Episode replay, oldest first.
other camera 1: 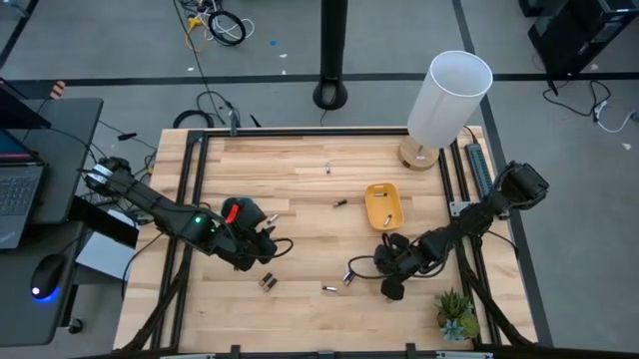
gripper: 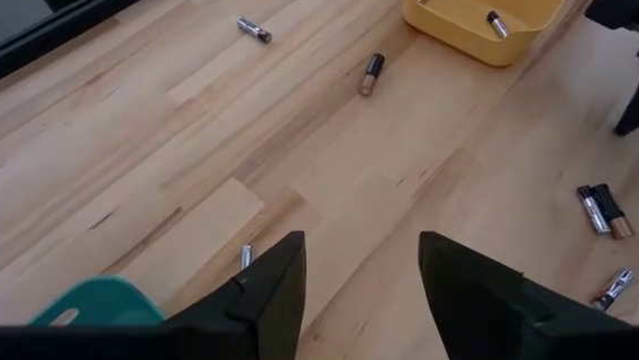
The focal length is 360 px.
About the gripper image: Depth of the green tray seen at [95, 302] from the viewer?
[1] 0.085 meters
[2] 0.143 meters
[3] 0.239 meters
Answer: [3]
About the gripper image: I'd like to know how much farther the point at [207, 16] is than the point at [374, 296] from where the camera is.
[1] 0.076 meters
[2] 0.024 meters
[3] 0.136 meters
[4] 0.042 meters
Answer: [3]
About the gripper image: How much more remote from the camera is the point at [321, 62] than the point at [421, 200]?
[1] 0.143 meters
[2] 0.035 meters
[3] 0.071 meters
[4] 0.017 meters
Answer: [3]
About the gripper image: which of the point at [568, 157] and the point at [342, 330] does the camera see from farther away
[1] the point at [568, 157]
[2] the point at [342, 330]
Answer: [1]
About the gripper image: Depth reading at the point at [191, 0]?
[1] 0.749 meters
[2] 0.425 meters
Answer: [2]
